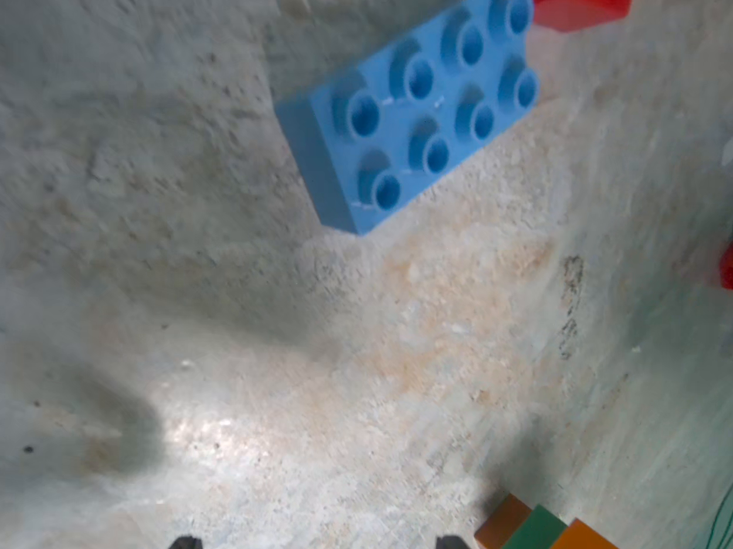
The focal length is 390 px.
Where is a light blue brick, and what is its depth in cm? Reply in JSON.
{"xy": [380, 130], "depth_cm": 8.9}
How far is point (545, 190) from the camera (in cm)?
15.4
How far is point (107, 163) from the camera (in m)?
0.082
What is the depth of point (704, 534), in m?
0.585
